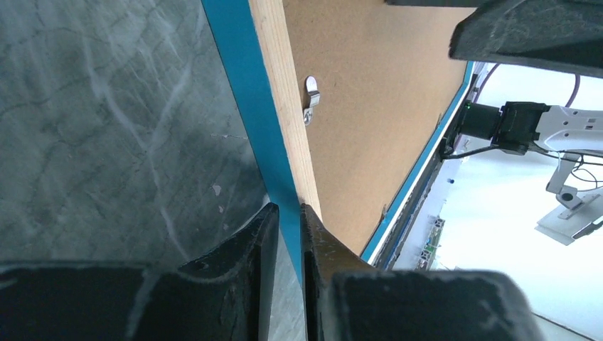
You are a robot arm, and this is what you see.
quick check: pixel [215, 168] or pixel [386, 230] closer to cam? Pixel [215, 168].
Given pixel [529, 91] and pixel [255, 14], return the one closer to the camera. Pixel [255, 14].
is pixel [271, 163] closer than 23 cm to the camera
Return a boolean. True
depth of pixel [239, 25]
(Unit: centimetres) About 9.4 cm.
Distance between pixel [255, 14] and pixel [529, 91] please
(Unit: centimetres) About 92.4 cm.
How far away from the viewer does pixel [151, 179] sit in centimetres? About 9.9 cm.
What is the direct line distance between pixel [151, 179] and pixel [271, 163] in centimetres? About 5.1 cm.
